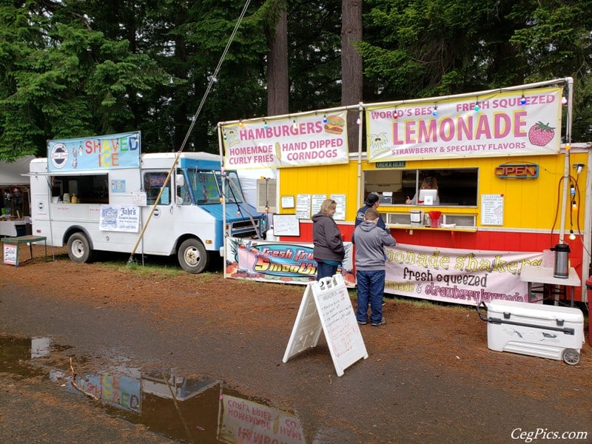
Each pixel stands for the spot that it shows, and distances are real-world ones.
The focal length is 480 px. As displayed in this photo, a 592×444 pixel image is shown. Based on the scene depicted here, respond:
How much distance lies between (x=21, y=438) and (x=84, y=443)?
1.73ft

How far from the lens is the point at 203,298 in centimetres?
827

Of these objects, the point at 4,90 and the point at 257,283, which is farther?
the point at 4,90

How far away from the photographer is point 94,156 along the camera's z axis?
1174 centimetres

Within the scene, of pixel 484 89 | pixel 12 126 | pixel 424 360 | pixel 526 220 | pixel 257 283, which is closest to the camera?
pixel 424 360

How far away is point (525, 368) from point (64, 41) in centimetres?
1569

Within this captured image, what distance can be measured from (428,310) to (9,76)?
1437 centimetres

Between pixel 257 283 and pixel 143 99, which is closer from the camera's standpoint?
pixel 257 283

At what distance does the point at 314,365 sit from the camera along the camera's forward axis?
517 centimetres

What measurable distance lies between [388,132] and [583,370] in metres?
4.48

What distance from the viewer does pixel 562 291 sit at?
21.8 feet

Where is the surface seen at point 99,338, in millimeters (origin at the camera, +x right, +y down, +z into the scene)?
(-2559, 1518, 6207)

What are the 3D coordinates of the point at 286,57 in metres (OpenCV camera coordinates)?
(-0.29, -5.10, 14.77)

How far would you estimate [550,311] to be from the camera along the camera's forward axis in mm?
5230

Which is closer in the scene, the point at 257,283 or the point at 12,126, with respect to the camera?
the point at 257,283

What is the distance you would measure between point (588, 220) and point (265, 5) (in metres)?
10.4

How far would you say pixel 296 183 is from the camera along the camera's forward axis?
900cm

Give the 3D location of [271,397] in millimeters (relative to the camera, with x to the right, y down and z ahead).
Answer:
(-231, 1630, 4438)

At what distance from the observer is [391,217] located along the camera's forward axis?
318 inches

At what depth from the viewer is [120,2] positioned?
1711 centimetres

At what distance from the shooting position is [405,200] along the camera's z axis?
8.16 meters

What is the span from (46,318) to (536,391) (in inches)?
260

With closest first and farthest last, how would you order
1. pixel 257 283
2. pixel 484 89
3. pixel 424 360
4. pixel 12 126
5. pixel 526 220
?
1. pixel 424 360
2. pixel 526 220
3. pixel 257 283
4. pixel 484 89
5. pixel 12 126
